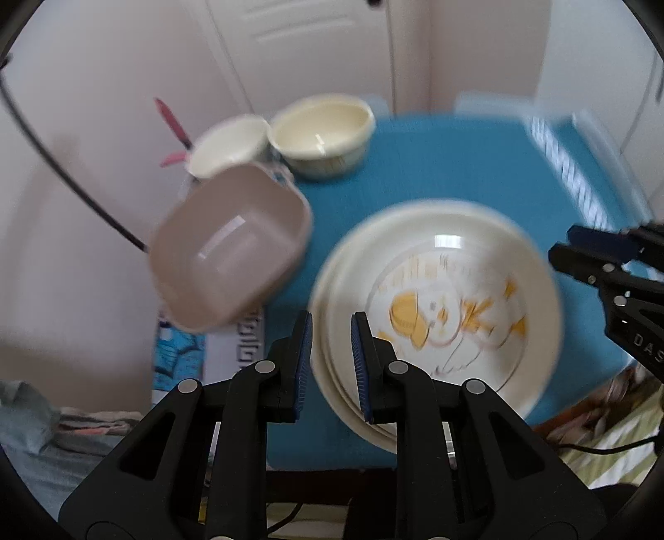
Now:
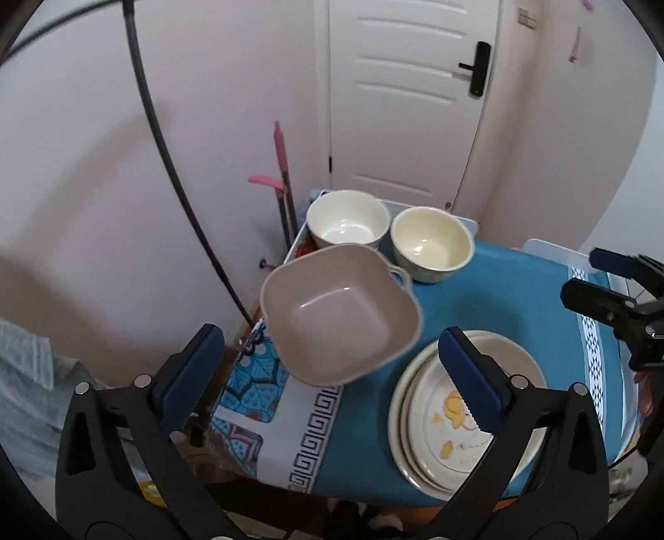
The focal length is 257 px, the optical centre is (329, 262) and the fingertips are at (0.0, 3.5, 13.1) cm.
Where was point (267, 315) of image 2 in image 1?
[163, 284]
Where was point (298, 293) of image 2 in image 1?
[190, 244]
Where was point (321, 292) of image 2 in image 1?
[214, 232]
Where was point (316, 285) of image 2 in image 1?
[207, 228]
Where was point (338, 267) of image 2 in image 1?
[223, 198]
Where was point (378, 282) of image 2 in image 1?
[268, 194]
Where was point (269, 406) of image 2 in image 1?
[196, 373]
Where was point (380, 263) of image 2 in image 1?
[261, 173]
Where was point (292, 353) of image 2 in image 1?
[194, 309]
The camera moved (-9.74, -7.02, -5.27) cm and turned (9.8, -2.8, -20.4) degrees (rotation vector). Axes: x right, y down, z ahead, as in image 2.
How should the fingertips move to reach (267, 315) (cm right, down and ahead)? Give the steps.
In image 1: (163, 284)
Lens distortion: too large to triangulate
Depth ~ 29.1 cm
Right of the camera ~ -7.3 cm
Down from the camera ~ 6.2 cm
From the fingertips = (right, down, depth) - fingertips = (-7.3, 6.2, 29.1) - (0.0, 3.5, 13.1) = (-7.3, 2.7, 16.0) cm
Is that point where the fingertips would close? no
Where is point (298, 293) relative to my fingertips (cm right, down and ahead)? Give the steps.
In image 1: (190, 244)
Lens distortion: too large to triangulate
Depth ~ 33.9 cm
Right of the camera = (x - centre x) * depth / focal length = (298 - 329) * 33.9 / 257 = -4.1 cm
Down from the camera = (y - centre y) * depth / focal length = (293 - 262) * 33.9 / 257 = 4.1 cm
From the fingertips = (right, down, depth) - fingertips = (-4.1, 4.1, 33.9) - (0.0, 3.5, 13.1) = (-4.1, 0.6, 20.8) cm
Is that point where the fingertips would close? no
